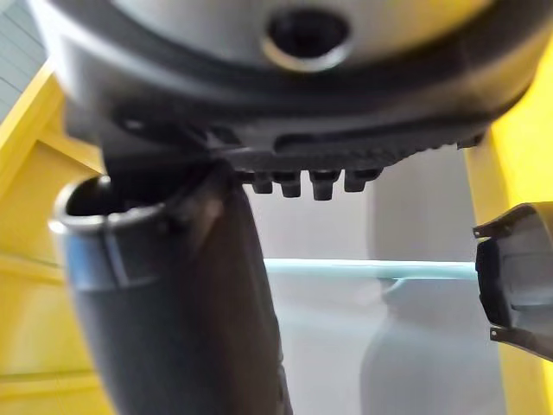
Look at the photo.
What's the distance from my viewpoint to the surface at (x=113, y=343) (m)? 0.069
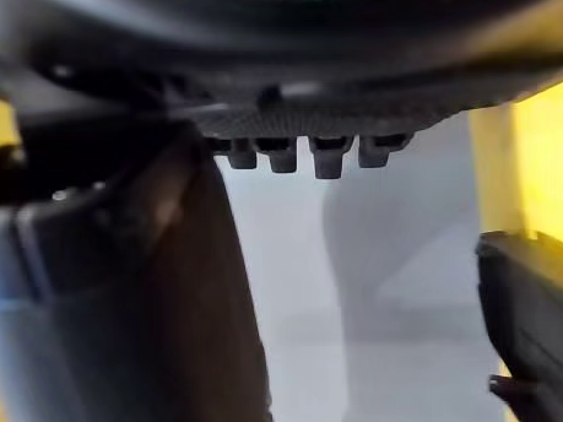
What's the distance from my viewpoint to the surface at (x=188, y=209) (m)? 0.056
